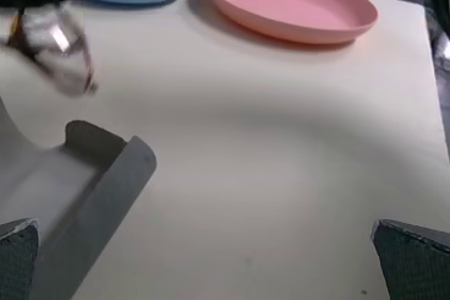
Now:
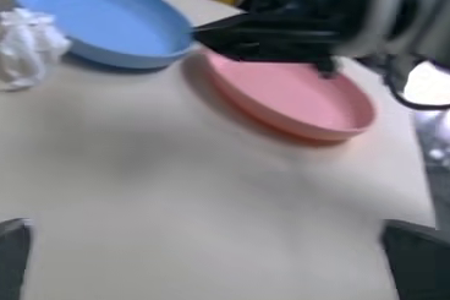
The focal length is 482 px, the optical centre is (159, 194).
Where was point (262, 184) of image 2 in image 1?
[261, 81]
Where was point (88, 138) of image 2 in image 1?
[98, 57]
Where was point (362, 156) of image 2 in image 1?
[370, 57]
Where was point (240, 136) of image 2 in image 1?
[243, 48]
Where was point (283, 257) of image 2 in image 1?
[276, 131]
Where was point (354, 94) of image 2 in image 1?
[363, 7]
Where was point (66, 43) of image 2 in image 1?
out of view
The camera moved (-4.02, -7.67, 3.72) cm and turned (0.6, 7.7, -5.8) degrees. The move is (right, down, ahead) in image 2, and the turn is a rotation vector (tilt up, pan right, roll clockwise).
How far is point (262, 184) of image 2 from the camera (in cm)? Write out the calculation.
Match in image 1: (261, 81)
Lens distortion: small
Without the rotation = (261, 81) rotated by (-0.6, -7.7, 5.8) degrees = (205, 96)
Parallax in y = 96 - 184 = -88 px
Pixels from centre = 96 - 194 = -98 px
Depth = (focal length * move down - pixels from centre * move ahead) / parallax = (482 * (-7.67) - (-98) * 3.72) / (-88) = (-3696.94 - (-364.56)) / (-88) = -3332.38 / (-88) = 37.9 cm
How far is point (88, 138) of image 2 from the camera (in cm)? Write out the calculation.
Match in image 1: (98, 57)
Lens distortion: small
Without the rotation = (98, 57) rotated by (-0.6, -7.7, 5.8) degrees = (45, 50)
Parallax in y = 50 - 138 = -88 px
Pixels from centre = 50 - 194 = -144 px
Depth = (focal length * move down - pixels from centre * move ahead) / parallax = (482 * (-7.67) - (-144) * 3.72) / (-88) = (-3696.94 - (-535.68)) / (-88) = -3161.26 / (-88) = 35.9 cm
